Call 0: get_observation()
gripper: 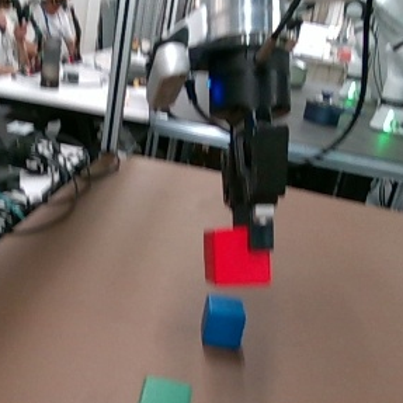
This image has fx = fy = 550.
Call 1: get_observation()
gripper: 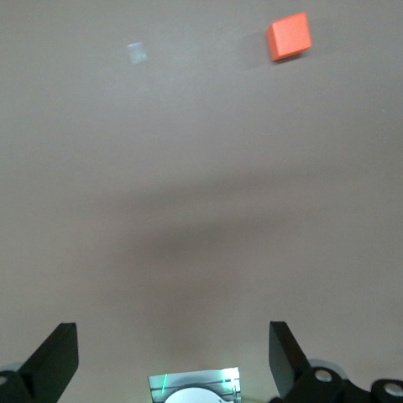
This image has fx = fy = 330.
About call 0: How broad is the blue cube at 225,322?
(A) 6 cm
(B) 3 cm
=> (A)
